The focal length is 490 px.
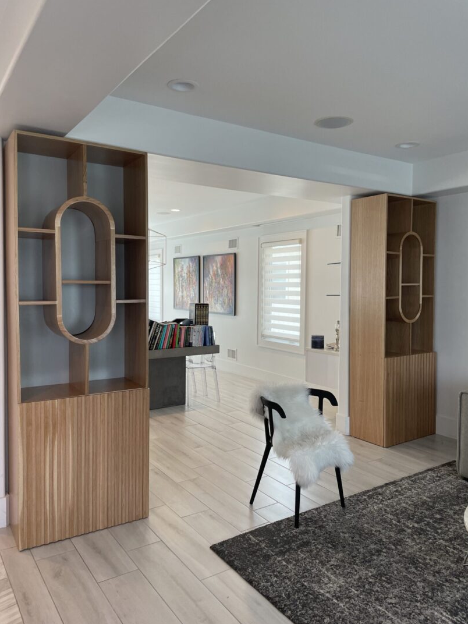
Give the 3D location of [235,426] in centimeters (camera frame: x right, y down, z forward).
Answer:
(1, 117, 496)

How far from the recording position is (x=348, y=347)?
4.67 metres

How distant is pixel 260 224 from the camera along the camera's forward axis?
7193 millimetres

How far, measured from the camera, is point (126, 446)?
2.93 m

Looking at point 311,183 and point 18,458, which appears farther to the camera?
point 311,183

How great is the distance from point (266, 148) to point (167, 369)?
2.91m

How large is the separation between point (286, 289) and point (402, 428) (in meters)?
2.82

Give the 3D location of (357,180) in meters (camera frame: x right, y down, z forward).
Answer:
(1.05, -1.12, 4.17)

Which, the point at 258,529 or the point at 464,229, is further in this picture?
the point at 464,229

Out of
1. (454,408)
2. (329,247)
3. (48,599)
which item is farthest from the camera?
(329,247)

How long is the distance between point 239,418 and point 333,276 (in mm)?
2101

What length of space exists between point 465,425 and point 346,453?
1.22 m

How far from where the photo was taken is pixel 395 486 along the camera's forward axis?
348 cm

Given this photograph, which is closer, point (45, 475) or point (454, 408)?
point (45, 475)

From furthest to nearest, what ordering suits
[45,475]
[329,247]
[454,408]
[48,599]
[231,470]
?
1. [329,247]
2. [454,408]
3. [231,470]
4. [45,475]
5. [48,599]

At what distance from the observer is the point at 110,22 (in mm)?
1513

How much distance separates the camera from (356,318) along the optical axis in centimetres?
457

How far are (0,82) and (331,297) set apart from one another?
456 cm

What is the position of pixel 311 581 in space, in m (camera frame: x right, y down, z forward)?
(0.37, 1.30, 2.36)

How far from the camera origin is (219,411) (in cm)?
555

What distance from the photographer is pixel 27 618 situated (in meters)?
2.10

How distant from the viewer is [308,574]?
94.8 inches

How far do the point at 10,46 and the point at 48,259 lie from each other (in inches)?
47.4
